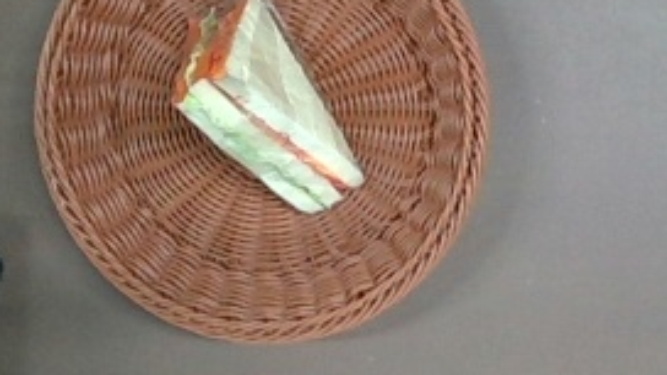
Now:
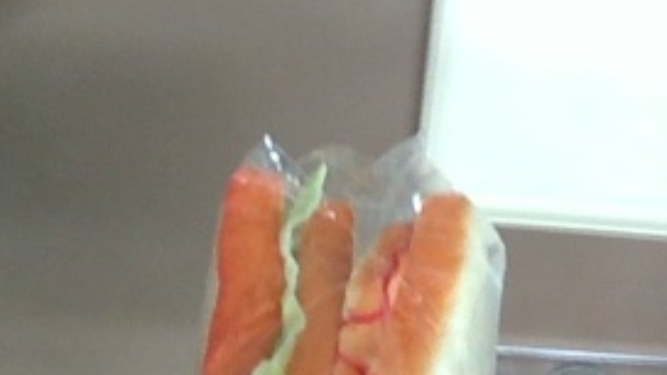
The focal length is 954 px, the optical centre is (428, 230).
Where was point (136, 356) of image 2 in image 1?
out of view
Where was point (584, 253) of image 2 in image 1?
out of view
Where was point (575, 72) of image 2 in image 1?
out of view
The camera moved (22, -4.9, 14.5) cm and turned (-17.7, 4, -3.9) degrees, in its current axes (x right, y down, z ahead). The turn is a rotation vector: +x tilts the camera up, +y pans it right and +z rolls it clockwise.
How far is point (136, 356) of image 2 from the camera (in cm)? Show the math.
Same point in image 1: out of view, so can't triangulate
Estimated depth ≈ 61.7 cm
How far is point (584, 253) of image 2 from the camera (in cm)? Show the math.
Same point in image 1: out of view, so can't triangulate
Estimated depth ≈ 59.8 cm
